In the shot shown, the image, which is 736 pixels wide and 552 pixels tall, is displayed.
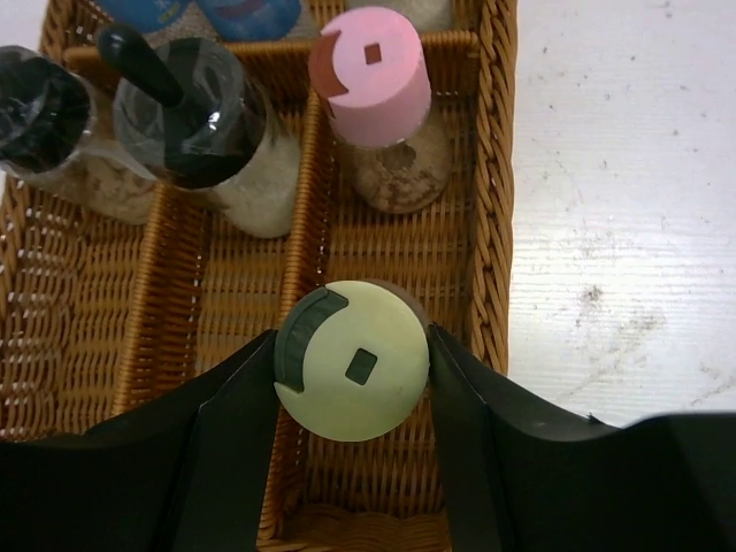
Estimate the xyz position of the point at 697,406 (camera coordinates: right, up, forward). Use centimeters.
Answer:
(17.5, -6.7, 23.8)

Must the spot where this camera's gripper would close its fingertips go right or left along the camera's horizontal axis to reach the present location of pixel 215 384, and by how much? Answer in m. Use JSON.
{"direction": "left", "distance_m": 0.028}

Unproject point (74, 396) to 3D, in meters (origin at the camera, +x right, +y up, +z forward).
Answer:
(-0.195, -0.076, 0.294)

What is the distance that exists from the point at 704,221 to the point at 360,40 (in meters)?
0.216

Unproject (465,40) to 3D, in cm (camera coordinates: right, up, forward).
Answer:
(5.0, 12.5, 23.4)

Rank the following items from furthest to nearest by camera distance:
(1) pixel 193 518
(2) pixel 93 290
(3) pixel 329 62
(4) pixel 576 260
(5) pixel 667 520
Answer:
(2) pixel 93 290 → (4) pixel 576 260 → (3) pixel 329 62 → (1) pixel 193 518 → (5) pixel 667 520

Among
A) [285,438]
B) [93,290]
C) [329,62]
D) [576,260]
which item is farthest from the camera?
[93,290]

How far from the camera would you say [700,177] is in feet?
0.846

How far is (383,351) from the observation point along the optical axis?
0.388 ft

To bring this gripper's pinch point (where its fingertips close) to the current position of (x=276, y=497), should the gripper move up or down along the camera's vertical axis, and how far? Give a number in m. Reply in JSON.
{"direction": "down", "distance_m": 0.088}

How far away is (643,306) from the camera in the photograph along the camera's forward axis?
0.825ft

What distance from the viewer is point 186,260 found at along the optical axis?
276 millimetres

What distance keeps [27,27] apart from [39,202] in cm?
20.4

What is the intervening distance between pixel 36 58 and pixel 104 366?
0.182 m

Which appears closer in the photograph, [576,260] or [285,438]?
[285,438]

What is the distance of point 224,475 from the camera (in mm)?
84

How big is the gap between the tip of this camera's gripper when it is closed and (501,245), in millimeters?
98

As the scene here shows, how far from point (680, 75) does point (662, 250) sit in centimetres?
11.0

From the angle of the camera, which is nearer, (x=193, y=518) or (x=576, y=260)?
(x=193, y=518)

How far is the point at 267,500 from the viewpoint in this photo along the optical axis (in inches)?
8.29

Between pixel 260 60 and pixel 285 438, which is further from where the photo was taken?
pixel 260 60

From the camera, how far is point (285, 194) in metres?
0.250

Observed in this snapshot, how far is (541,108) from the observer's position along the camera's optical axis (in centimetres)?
28.2

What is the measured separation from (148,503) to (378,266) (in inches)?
8.73

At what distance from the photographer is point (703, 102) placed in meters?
0.265

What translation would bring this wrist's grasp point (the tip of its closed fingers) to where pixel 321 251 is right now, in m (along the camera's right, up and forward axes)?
(-0.023, 0.036, 0.117)

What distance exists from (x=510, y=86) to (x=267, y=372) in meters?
0.186
